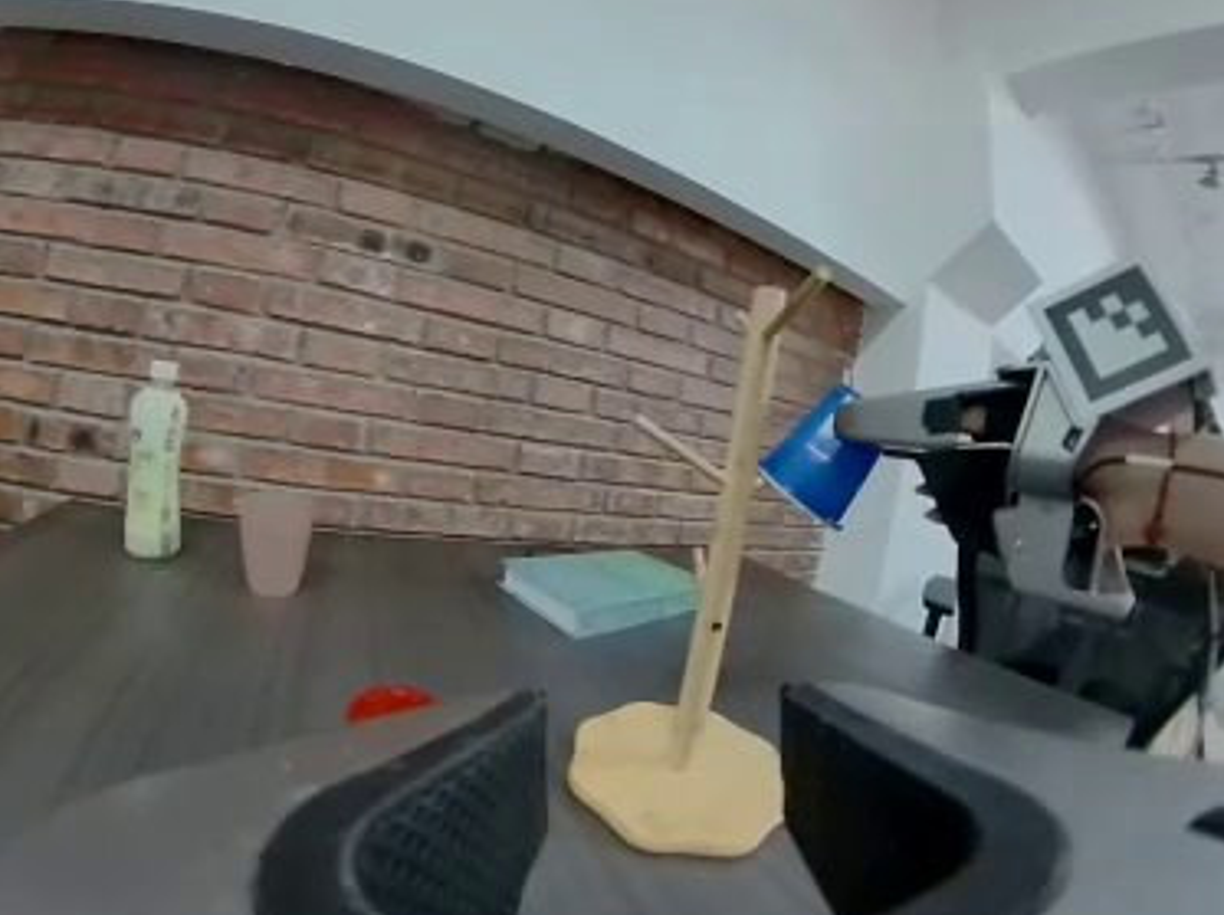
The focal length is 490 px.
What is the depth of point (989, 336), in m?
1.299
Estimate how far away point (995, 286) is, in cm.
116.2
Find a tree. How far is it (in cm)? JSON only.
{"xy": [720, 578], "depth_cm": 30.4}
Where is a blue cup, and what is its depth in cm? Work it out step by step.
Pixel: (815, 454)
Edges: (797, 423), (862, 487)
Size in pixels = sqrt((862 - 797)^2 + (487 - 423)^2) = 91 px
Actual size: about 5.6 cm
Depth = focal length * actual size / size in pixels = 490 * 5.6 / 91 = 30.2 cm
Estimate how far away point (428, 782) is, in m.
0.066
